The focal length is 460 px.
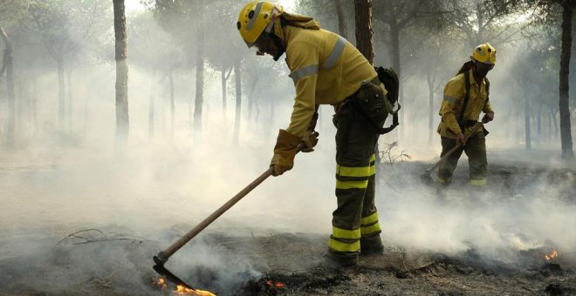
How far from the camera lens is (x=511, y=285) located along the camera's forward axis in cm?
336

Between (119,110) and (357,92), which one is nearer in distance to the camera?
(357,92)

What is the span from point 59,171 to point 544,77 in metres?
30.0

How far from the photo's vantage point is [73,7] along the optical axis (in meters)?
24.4

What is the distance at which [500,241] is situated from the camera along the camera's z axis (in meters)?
4.26

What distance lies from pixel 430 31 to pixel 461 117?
40.8 feet

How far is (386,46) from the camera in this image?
20.3 metres

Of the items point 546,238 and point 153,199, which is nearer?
point 546,238

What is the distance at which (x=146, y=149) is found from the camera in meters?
15.9

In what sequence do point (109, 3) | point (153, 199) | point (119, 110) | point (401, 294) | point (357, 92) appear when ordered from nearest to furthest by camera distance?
1. point (401, 294)
2. point (357, 92)
3. point (153, 199)
4. point (119, 110)
5. point (109, 3)

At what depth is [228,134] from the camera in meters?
34.8

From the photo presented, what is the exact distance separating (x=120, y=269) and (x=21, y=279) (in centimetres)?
58

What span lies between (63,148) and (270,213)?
634 inches

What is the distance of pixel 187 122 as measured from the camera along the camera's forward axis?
1526 inches

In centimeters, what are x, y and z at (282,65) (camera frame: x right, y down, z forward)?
(-48, -703, 3906)

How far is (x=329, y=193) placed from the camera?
750 centimetres

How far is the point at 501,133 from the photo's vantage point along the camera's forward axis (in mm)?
59750

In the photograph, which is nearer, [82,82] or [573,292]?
[573,292]

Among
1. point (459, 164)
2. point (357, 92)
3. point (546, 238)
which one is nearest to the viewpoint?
point (357, 92)

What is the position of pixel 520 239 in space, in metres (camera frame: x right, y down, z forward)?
(2.28, 0.90, 4.49)

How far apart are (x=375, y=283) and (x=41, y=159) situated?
46.8ft

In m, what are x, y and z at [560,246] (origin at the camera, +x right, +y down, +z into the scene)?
(2.52, 0.92, 4.23)

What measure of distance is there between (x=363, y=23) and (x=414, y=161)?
992 cm
